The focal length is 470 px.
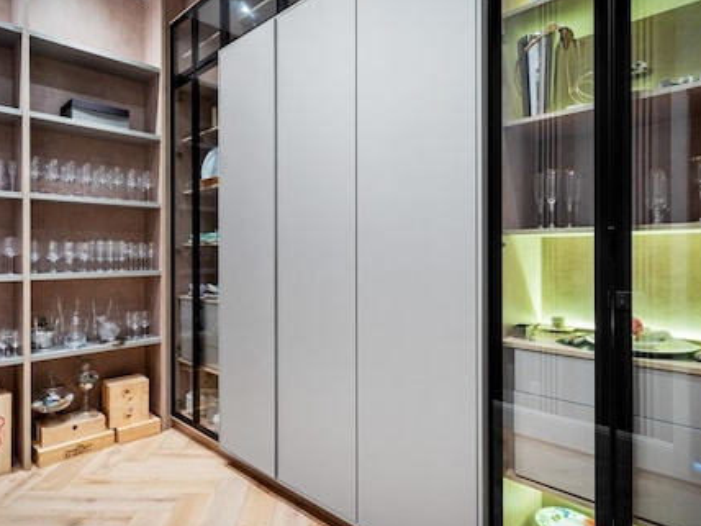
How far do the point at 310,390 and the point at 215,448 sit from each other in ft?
3.52

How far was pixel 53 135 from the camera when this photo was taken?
107 inches

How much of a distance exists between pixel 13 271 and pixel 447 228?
7.91 feet

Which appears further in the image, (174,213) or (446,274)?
(174,213)

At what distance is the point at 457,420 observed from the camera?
5.10 ft

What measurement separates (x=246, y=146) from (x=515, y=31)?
1332 mm

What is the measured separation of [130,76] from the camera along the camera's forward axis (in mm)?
3024

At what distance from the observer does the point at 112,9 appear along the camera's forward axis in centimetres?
295

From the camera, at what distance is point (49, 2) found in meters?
2.67

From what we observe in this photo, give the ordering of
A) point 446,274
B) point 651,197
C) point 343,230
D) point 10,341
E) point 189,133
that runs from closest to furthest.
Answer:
point 651,197 → point 446,274 → point 343,230 → point 10,341 → point 189,133

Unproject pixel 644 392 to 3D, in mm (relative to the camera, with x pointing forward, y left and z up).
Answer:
(1300, -754, -334)

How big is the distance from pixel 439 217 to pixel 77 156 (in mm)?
2449

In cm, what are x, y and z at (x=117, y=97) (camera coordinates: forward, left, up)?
(300, 159, 112)

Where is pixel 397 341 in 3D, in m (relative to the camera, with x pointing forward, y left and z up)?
(1.71, -0.16, -0.28)

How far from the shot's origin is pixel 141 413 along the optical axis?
9.66ft

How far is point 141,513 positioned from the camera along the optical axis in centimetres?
206

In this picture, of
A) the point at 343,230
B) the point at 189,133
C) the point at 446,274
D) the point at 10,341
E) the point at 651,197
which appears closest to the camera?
the point at 651,197

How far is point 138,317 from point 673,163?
112 inches

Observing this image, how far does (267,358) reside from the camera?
224 cm

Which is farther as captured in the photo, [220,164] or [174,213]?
[174,213]

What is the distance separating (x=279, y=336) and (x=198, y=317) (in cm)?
92

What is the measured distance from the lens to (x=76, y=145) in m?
2.81
